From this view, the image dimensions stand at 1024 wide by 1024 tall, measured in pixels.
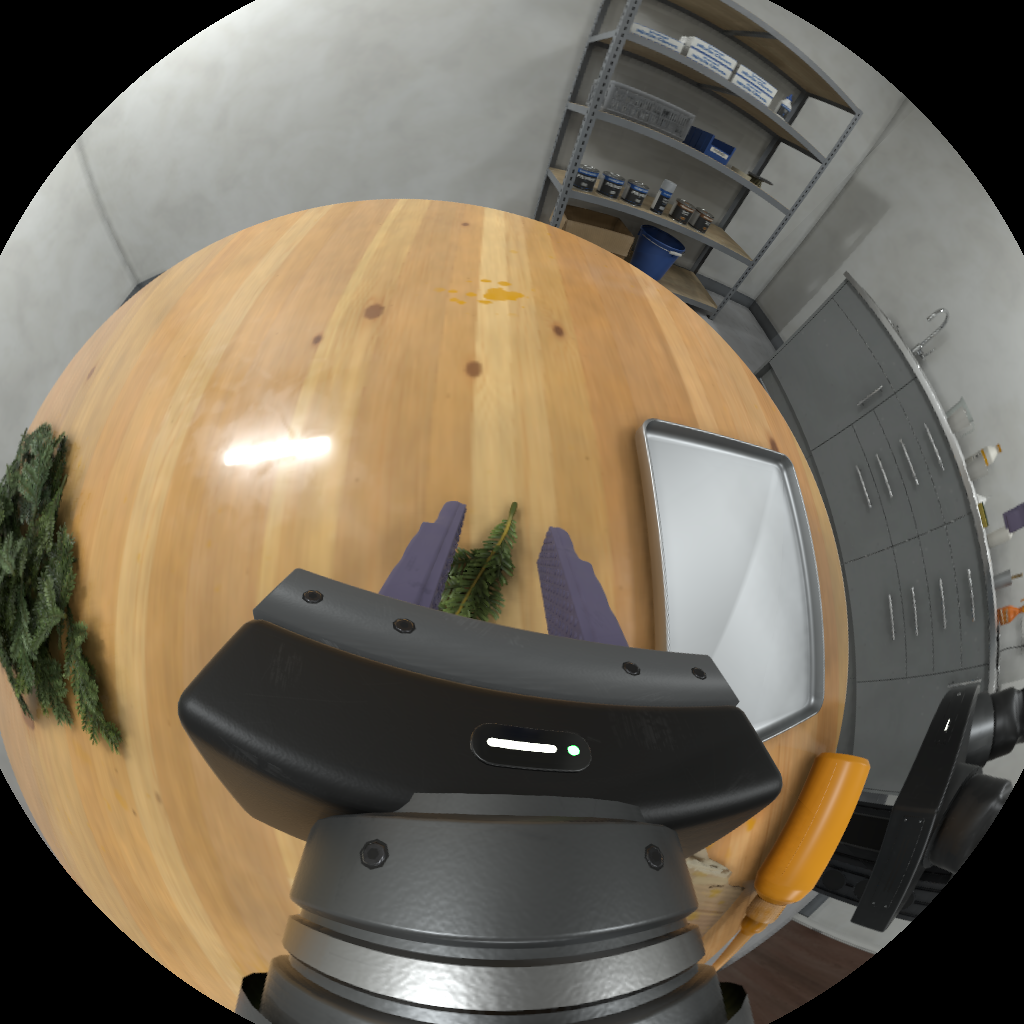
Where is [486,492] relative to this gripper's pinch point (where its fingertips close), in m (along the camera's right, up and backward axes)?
(-0.011, 0.025, -0.034)

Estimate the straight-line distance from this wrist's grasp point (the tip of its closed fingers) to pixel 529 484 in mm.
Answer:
54

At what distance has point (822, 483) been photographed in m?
1.27

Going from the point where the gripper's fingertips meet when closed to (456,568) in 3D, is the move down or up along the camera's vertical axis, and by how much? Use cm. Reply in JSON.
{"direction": "down", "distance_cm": 2.0}

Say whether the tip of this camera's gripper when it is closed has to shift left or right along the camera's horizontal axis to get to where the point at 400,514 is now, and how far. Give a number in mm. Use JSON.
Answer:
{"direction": "left", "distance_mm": 63}

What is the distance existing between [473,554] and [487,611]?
34 millimetres

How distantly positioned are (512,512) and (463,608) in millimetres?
67

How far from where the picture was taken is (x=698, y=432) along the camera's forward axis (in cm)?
25.6

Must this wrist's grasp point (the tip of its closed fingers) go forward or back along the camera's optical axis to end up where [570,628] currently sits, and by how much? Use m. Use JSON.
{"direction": "back", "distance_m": 0.077}

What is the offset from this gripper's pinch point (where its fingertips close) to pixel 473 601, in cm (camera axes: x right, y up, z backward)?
(-1.6, -3.6, 0.4)

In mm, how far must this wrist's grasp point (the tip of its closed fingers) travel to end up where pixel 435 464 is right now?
71

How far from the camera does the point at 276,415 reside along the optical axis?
0.688 ft

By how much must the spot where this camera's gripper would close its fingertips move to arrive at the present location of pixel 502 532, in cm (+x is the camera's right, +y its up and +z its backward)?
(-0.1, 0.0, -1.8)

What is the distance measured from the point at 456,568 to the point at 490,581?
0.02m

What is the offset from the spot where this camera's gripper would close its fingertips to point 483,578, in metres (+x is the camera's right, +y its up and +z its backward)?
(-0.011, -0.024, -0.003)

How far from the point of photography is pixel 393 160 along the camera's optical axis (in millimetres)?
1042

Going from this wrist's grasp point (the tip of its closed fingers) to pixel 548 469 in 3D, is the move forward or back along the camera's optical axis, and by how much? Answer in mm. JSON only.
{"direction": "forward", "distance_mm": 48}

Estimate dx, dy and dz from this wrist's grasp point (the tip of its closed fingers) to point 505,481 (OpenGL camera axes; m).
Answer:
(0.001, 0.032, -0.039)

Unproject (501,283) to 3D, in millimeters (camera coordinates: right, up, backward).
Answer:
(-11, 235, -302)

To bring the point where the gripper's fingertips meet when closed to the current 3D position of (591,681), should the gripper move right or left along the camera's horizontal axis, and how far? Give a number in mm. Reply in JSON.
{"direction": "right", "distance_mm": 21}
